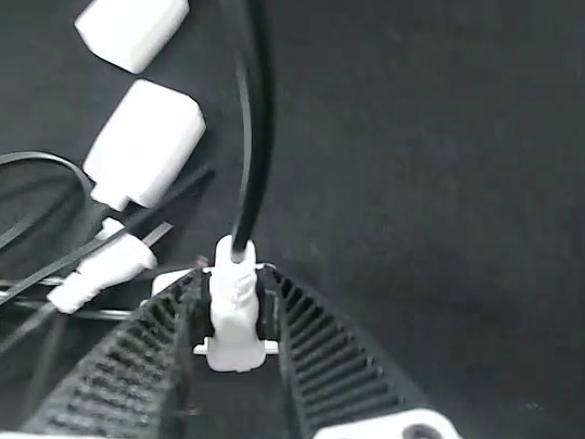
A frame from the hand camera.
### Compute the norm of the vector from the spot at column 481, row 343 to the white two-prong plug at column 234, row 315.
About 112 mm, straight-line.

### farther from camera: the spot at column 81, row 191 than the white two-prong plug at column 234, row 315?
yes

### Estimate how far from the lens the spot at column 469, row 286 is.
I'd estimate 192 mm.

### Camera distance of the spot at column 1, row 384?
Roughly 192 mm.

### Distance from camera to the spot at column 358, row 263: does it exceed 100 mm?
yes

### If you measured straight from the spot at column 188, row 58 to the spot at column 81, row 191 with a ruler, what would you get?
~82 mm

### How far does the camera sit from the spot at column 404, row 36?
233 mm.

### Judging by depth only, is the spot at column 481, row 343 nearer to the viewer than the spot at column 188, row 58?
yes

